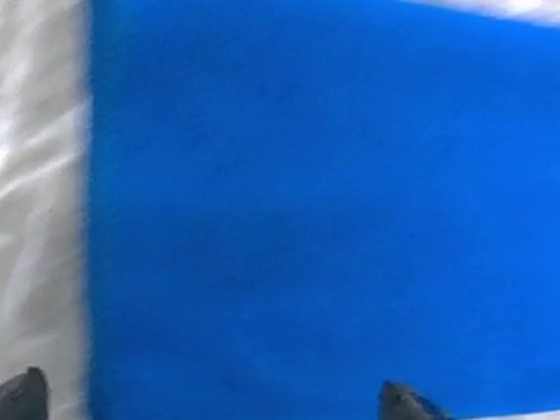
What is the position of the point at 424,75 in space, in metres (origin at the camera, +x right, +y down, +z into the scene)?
(0.059, -0.054, 0.313)

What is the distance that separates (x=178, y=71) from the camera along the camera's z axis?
269 mm

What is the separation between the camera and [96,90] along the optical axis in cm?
26.0

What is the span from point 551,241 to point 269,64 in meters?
0.160

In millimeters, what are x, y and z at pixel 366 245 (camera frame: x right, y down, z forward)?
(36, 15, 305)

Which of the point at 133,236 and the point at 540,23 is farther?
the point at 540,23

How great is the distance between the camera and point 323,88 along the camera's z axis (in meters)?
0.293

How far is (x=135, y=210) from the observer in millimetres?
266

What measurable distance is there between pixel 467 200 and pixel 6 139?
191 millimetres

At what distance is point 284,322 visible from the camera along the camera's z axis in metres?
0.291

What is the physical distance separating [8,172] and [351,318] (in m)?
0.147

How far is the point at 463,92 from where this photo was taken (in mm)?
321

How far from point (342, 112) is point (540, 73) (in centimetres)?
10.2

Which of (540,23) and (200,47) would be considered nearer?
(200,47)

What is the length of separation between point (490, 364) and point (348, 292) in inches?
3.40

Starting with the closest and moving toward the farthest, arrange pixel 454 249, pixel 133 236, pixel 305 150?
pixel 133 236
pixel 305 150
pixel 454 249

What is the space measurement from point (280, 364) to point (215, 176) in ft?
0.263

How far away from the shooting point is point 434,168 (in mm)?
316

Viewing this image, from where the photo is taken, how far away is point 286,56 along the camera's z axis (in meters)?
0.286

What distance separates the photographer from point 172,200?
0.889 ft

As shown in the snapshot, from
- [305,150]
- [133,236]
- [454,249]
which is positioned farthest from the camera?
[454,249]

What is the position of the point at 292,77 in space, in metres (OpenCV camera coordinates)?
(0.004, -0.049, 0.287)
